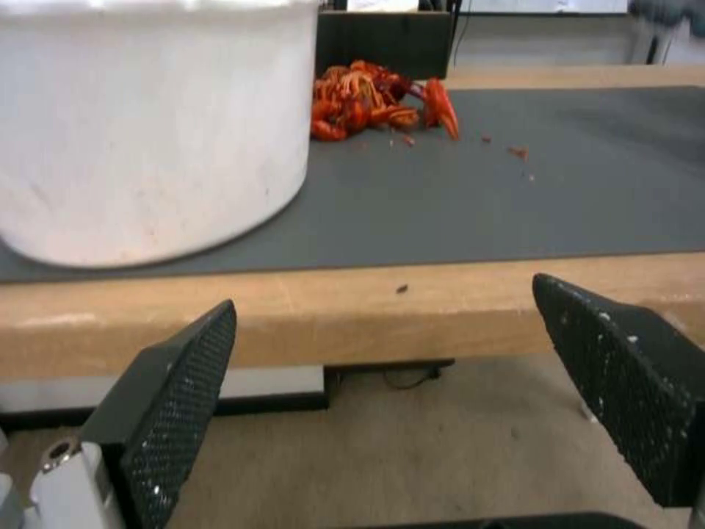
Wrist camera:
1. Based on this photo, what's the distance between pixel 76,145 and pixel 239,148?
(1) 3.8 in
(2) 2.5 in
(2) 2.5 in
2. Would you say pixel 620,260 is behind pixel 76,145, depth-wise, from the camera's view?
(1) Yes
(2) No
(1) Yes
3. How far away from the viewer does pixel 239,148 sit?
(1) 6.7 in
(2) 9.6 in
(1) 6.7 in
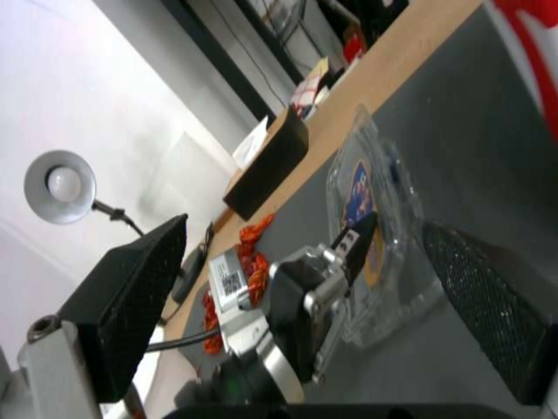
4. Based on this photo, what's the distance between pixel 43,337 and pixel 22,306?
(1) 72.9 in
(2) 51.2 in
(2) 51.2 in
5. How far away from the viewer does pixel 242,35 sit?
(1) 64.6 in
(2) 45.3 in
(2) 45.3 in
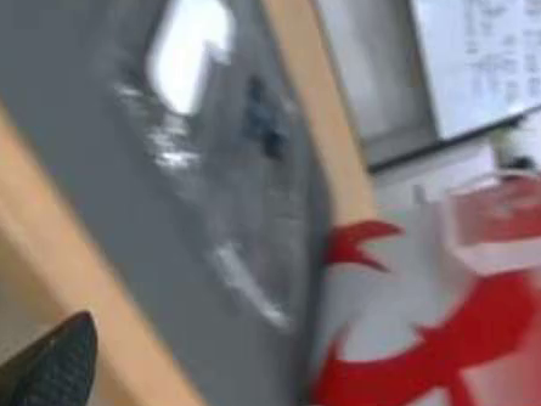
6. Based on this photo, what's the distance between pixel 323,351 and pixel 508,366?
(1) 13.2 in
(2) 7.1 in
(2) 7.1 in
7. How far away from the viewer does pixel 517,212 sit?
(1) 22.1 in
(2) 11.7 in
(3) 79.1 in
(4) 41.8 in
(1) 22.1 in
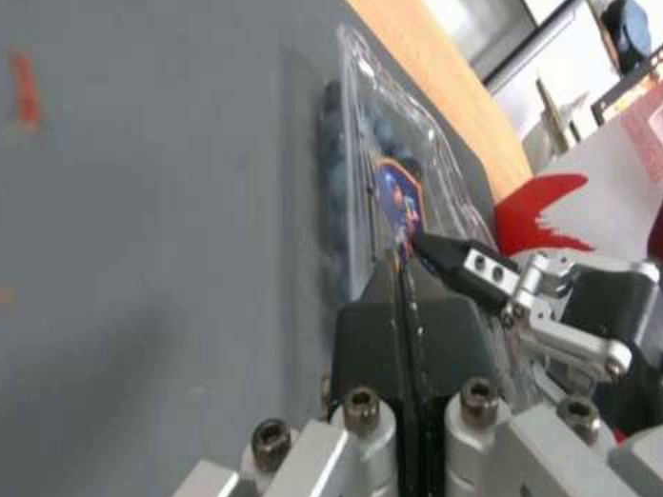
8. Based on this photo, what's the distance between pixel 335,457 and pixel 185,275?
(1) 4.0 in
(2) 7.1 in
(3) 22.2 in
(4) 12.5 in
(1) 4.0 in
9. How far away from the viewer does pixel 330,132 sit?
(1) 10.7 in
(2) 18.8 in
(3) 58.3 in
(4) 33.1 in
(1) 10.7 in
